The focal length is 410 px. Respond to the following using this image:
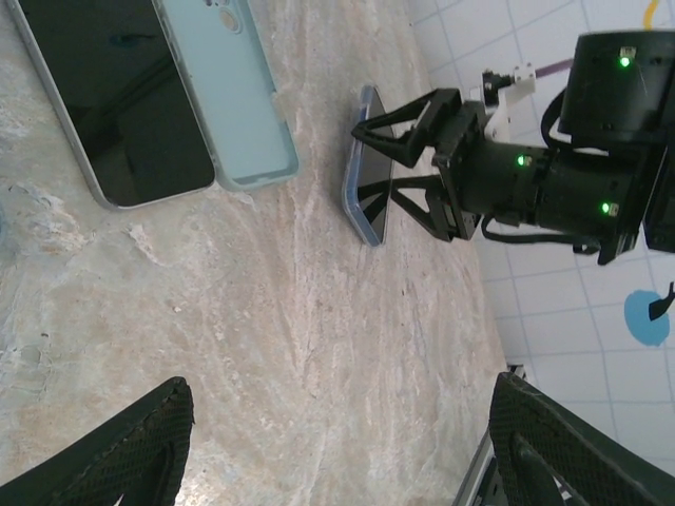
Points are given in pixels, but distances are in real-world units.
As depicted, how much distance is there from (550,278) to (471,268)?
0.146 m

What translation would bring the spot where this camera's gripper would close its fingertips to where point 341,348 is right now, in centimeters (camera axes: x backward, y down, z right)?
(-22.1, 3.8, 0.2)

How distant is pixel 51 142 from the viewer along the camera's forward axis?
0.598 ft

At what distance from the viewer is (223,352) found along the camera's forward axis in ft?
0.766

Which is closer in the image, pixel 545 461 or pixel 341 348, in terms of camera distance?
pixel 545 461

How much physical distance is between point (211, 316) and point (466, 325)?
38.2cm

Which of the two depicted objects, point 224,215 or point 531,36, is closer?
point 224,215

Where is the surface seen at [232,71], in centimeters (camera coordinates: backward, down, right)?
(-28.0, -12.5, -7.1)

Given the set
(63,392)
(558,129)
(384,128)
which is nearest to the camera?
(63,392)

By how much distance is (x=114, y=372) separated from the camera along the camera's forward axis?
0.608 feet

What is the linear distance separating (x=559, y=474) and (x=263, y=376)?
0.677 feet

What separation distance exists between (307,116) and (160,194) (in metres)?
0.164

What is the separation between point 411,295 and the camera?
0.423m

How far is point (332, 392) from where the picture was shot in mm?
301

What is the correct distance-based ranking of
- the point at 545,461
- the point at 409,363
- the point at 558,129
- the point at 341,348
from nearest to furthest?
the point at 545,461 → the point at 558,129 → the point at 341,348 → the point at 409,363

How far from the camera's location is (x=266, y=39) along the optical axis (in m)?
0.315

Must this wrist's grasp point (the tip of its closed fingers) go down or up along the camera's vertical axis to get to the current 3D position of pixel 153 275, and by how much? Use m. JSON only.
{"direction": "up", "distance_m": 0.022}

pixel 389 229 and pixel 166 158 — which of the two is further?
pixel 389 229

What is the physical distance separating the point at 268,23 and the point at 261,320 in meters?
0.230

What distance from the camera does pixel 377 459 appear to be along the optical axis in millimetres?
327

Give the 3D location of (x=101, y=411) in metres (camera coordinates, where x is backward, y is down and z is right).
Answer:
(-0.179, 0.068, -0.102)

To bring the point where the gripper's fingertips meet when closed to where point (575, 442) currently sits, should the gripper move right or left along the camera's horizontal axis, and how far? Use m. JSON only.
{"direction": "right", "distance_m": 0.036}

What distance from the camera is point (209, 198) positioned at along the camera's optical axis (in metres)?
0.246

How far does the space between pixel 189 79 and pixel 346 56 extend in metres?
0.218

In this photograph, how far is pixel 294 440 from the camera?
0.263 metres

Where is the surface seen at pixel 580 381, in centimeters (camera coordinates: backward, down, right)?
(-63.8, 19.6, 38.1)

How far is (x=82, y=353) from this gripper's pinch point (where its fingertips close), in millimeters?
138
